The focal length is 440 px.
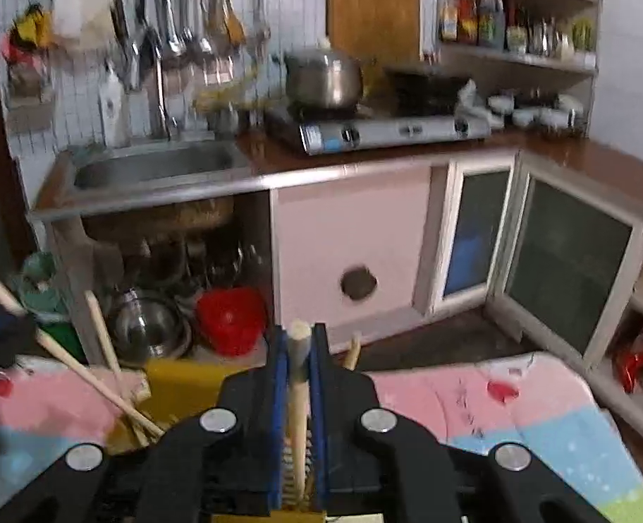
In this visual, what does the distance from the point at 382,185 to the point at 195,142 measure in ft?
1.978

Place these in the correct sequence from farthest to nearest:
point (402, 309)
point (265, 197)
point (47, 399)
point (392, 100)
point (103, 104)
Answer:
1. point (402, 309)
2. point (392, 100)
3. point (103, 104)
4. point (265, 197)
5. point (47, 399)

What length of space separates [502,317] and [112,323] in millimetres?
1438

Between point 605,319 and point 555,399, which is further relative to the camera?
point 605,319

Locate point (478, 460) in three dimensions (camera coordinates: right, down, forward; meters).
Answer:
(0.030, 0.038, 0.072)

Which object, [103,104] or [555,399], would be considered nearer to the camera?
[555,399]

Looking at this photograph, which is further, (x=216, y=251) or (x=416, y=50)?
(x=416, y=50)

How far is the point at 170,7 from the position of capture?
1.142 meters

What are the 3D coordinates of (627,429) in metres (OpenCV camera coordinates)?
(1.038, 0.591, 1.126)

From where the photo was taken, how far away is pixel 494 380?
1.509 feet

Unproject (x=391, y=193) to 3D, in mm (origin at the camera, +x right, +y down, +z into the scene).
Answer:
(217, -206, 1315)

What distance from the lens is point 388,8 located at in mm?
1513

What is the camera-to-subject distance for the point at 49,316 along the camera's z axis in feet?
3.679

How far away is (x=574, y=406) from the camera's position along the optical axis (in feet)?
1.325

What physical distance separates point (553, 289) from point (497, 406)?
3.847 ft

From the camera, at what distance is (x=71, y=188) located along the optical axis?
971 millimetres

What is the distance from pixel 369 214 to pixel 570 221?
0.682 meters

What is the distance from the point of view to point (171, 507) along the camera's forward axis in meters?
0.055

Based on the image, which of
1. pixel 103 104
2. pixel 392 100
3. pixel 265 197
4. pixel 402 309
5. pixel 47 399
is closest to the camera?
pixel 47 399

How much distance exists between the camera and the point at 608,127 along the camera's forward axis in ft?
4.983

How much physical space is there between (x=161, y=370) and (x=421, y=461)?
0.238 metres

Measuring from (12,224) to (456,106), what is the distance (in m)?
1.710

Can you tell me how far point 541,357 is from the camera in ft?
1.602
